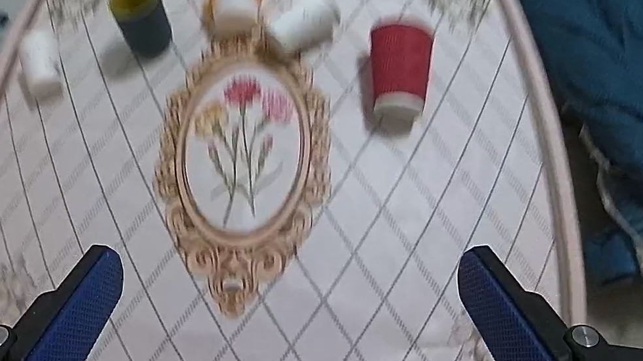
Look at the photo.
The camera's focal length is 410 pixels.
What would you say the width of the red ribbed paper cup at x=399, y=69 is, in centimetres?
7.2 cm
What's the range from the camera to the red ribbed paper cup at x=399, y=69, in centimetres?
46.6 cm
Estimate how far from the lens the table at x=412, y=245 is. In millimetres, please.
441 mm
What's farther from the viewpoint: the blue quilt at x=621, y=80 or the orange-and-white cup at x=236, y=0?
the blue quilt
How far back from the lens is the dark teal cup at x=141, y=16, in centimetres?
46.8 cm
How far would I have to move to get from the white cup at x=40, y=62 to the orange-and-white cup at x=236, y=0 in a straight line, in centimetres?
29.5 cm
